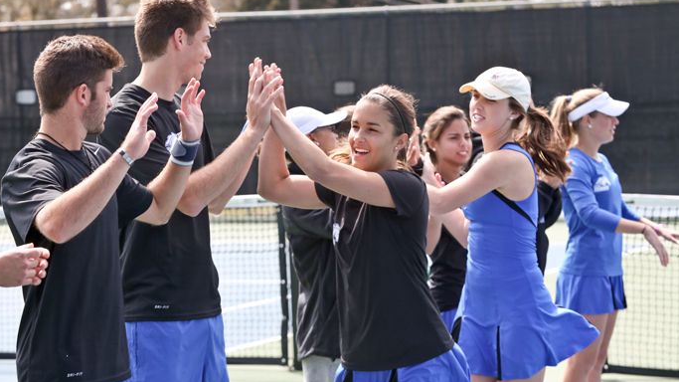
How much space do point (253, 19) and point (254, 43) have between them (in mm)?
400

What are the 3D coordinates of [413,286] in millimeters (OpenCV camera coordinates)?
(263, 339, 8157)

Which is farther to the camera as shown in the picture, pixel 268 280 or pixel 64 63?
pixel 268 280

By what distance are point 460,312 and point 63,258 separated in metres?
3.48

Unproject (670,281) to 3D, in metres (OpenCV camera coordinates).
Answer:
(3.27, 0.89, 22.56)

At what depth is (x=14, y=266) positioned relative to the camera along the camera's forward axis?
6197mm

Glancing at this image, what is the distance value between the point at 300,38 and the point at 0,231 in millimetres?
5615

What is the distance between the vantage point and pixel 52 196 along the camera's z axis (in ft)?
21.9

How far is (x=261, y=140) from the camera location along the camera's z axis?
28.2 feet

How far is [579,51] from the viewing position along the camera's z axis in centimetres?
3354

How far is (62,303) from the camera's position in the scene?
694 centimetres

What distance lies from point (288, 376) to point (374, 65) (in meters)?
19.6

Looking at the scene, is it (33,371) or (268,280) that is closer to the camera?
(33,371)

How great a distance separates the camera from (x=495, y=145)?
990 centimetres

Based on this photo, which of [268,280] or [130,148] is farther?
[268,280]

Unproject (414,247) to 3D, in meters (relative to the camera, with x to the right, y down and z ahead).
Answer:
(0.27, 0.20, 8.20)

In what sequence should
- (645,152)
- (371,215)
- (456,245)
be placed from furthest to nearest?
(645,152), (456,245), (371,215)

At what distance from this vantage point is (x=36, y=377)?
6.96 metres

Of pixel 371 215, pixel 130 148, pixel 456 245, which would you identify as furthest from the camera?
pixel 456 245

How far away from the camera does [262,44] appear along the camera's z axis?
35.0 metres

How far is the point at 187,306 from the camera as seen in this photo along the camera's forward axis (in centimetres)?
842

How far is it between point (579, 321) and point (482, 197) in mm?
707

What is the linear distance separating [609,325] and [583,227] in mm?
583
